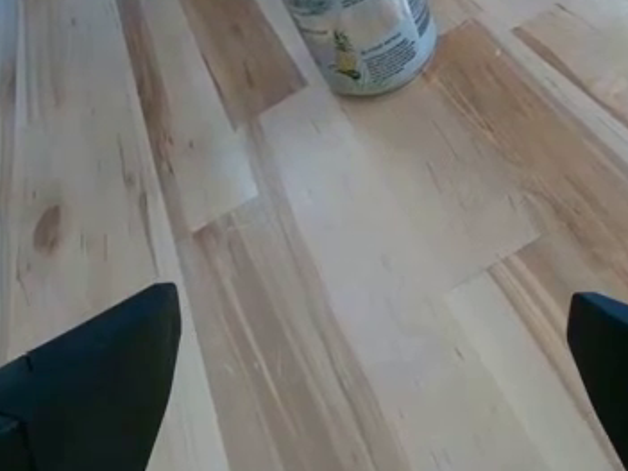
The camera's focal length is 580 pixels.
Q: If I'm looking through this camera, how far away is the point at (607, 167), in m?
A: About 0.197 meters.
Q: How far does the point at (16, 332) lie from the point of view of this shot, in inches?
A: About 10.6 inches.
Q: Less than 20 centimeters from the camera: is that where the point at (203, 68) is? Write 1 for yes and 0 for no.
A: 0
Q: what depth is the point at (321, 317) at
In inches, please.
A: About 8.2 inches.
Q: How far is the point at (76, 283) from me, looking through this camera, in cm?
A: About 27.2 centimeters.
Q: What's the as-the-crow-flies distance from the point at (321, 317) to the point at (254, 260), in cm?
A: About 4.3 centimeters.
